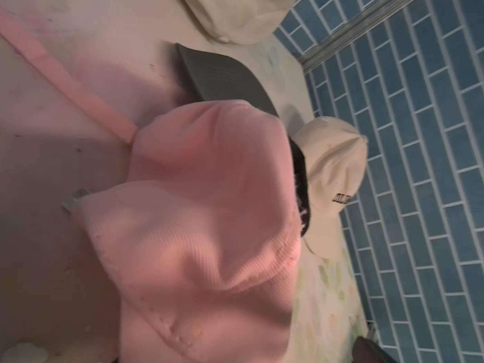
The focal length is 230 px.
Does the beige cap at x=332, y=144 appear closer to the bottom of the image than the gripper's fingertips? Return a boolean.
False.

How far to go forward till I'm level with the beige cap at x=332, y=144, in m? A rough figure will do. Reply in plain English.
Only counting the approach direction, the beige cap at x=332, y=144 is forward of the fingertip plane by 0.35 m.

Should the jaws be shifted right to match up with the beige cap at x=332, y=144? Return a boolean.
True

